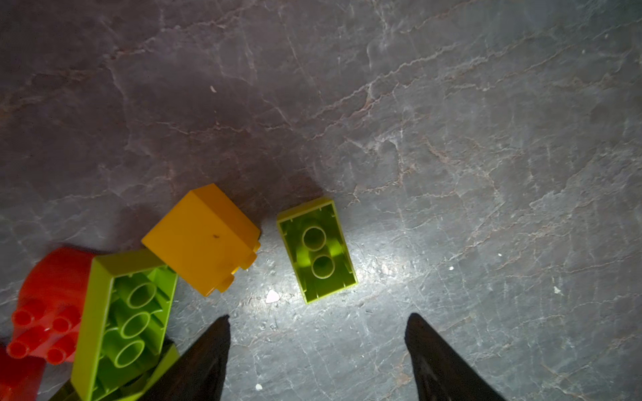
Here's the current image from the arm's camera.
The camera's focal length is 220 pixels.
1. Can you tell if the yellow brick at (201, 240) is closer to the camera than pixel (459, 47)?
yep
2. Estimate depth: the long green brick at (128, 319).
approximately 112 mm
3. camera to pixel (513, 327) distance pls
approximately 176 mm
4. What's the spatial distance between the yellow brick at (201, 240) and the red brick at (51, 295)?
approximately 85 mm
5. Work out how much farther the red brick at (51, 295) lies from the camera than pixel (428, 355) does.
approximately 37 mm
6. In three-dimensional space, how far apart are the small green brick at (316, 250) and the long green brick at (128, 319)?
approximately 99 mm
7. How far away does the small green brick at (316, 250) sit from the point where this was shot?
approximately 123 mm
